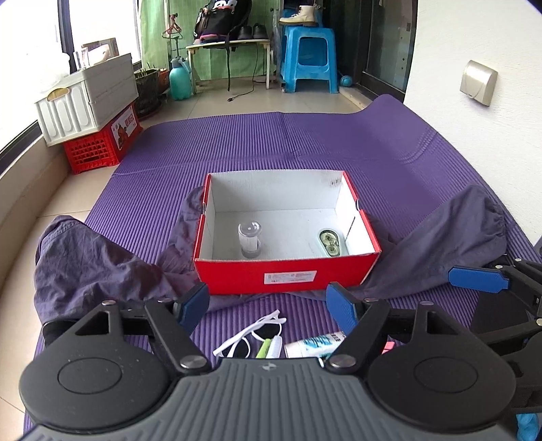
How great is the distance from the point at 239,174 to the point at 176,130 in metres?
0.65

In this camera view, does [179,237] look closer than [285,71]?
Yes

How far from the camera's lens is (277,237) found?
52.8cm

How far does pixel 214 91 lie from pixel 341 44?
974mm

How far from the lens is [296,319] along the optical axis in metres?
0.41

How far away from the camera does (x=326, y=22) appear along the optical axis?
161.0 cm

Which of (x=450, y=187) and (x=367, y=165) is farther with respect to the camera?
(x=367, y=165)

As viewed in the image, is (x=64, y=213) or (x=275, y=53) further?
(x=275, y=53)

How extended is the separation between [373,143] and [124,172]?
916mm

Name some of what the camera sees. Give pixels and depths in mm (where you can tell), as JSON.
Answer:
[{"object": "red crate", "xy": [98, 145], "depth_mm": 762}, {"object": "clear cylindrical container", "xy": [249, 239]}, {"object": "blue stool", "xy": [310, 60], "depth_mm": 1384}, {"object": "small oval green case", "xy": [330, 243], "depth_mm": 498}, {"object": "white tube", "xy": [313, 344], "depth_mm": 340}, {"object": "purple mat", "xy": [339, 145], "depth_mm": 872}]

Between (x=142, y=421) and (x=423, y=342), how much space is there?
0.08 m

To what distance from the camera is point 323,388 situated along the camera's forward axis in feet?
0.16

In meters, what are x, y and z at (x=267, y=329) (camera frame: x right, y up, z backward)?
(-0.006, -0.176, -0.386)

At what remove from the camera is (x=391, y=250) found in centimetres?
46.9

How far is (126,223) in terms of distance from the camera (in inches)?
22.66

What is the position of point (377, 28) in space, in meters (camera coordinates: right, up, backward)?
(0.678, 1.219, -1.166)

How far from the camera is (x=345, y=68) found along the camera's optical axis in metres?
1.48

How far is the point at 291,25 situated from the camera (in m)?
1.22
